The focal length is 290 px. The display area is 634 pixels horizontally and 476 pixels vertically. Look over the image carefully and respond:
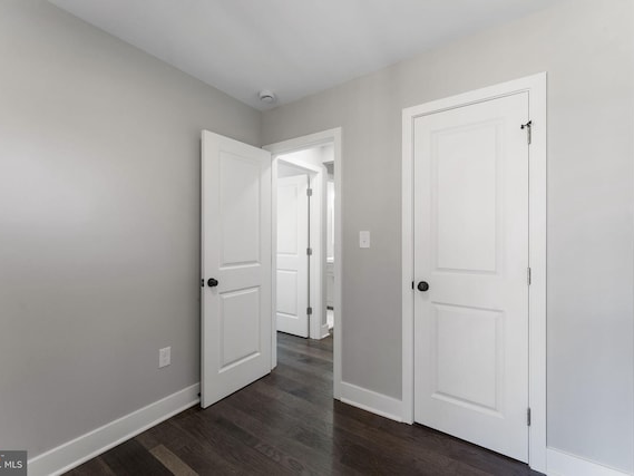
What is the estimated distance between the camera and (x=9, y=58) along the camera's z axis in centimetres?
135

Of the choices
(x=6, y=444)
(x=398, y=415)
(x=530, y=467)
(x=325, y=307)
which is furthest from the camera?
(x=325, y=307)

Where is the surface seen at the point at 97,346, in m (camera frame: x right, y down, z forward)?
(-1.28, 0.63, 1.66)

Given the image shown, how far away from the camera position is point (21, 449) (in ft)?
4.50

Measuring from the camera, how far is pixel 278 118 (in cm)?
266

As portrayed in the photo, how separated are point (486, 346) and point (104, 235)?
7.67 ft

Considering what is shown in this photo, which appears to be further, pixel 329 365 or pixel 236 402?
pixel 329 365

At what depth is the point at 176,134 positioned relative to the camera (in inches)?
81.4

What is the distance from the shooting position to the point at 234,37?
177 cm

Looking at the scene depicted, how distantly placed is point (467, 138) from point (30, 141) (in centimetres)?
237

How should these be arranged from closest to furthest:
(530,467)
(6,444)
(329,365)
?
1. (6,444)
2. (530,467)
3. (329,365)

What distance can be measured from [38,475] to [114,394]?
1.41 ft

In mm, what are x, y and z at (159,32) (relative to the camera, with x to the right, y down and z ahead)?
(-938, -1219, 1714)

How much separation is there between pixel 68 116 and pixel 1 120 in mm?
275

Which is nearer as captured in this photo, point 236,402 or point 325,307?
point 236,402

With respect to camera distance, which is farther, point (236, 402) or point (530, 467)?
point (236, 402)

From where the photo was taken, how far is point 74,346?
1559mm

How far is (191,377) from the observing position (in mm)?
2166

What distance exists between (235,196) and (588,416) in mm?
2495

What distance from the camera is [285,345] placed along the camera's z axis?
3.42m

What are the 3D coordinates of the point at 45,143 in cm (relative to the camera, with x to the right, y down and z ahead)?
(-140, -48, 145)

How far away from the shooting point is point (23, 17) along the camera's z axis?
1.39 m

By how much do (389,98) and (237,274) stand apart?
5.74 ft
